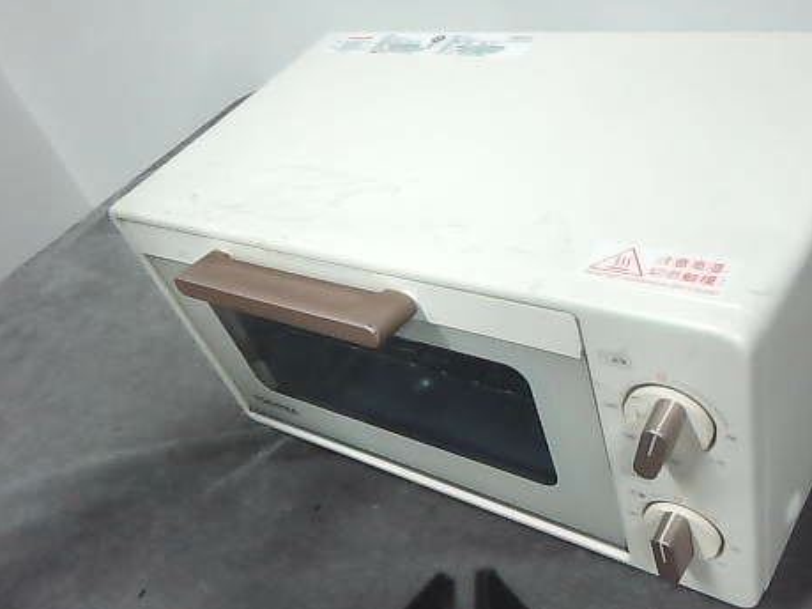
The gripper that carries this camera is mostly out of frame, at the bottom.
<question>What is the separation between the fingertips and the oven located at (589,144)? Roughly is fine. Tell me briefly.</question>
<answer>0.28m from the fingertips.</answer>
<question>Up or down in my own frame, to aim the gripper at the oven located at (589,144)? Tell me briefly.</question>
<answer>Move the gripper up.</answer>
